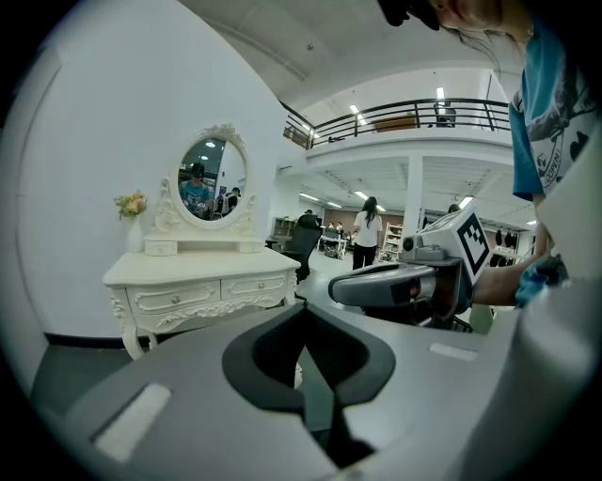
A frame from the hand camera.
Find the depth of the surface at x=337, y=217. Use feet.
~16.6 feet
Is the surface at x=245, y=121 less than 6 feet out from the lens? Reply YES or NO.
YES
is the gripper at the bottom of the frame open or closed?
partly open
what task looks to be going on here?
Someone seems to be working with hand-held grippers near a white dressing table.
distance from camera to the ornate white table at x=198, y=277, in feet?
~1.6 feet
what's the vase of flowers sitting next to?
the mirror
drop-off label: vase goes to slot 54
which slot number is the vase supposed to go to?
The vase should go to slot 54.
